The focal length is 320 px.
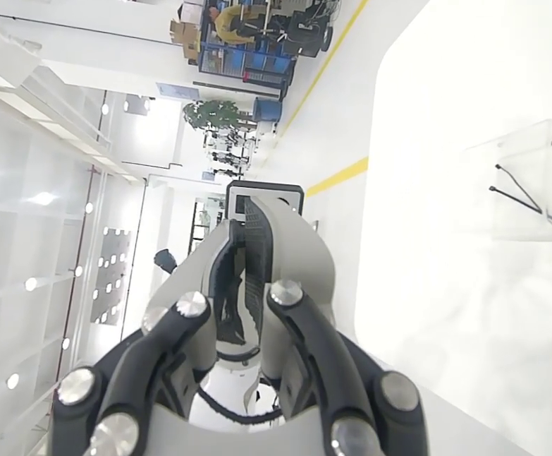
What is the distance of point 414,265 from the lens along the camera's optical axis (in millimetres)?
478

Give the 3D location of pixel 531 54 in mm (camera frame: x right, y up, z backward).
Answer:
(253, 176, -346)

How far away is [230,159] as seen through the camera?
7.335 m

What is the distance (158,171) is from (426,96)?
7.748 metres

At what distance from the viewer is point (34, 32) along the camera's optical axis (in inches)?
177.48

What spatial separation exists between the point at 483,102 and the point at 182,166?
25.210 feet

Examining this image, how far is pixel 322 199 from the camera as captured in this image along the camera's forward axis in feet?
10.150

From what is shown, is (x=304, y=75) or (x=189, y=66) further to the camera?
(x=189, y=66)

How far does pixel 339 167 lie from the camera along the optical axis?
109.97 inches

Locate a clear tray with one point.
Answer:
(527, 142)

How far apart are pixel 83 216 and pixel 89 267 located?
3.801 feet

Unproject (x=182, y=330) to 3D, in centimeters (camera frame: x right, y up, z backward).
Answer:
(-2.6, -2.7, -8.3)

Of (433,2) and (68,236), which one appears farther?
(68,236)

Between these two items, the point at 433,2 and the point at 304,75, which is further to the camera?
the point at 304,75

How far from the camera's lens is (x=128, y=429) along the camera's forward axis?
0.059 metres

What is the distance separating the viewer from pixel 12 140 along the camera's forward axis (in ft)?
15.816

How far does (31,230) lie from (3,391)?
8.817 ft

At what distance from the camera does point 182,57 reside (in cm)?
492.8
